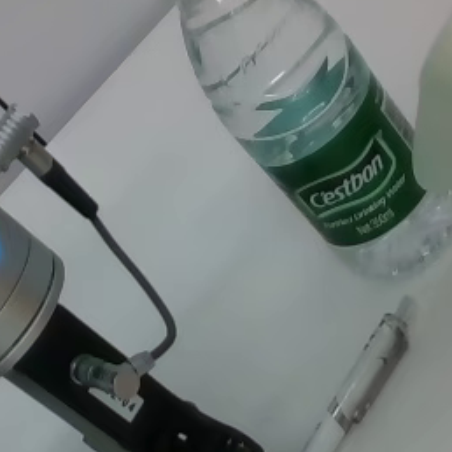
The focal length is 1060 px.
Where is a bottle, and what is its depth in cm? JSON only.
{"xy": [286, 83], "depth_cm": 40.9}
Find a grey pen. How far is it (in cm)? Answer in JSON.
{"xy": [388, 346], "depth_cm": 44.6}
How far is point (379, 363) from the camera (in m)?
0.45
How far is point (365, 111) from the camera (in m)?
0.42
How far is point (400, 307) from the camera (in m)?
0.46
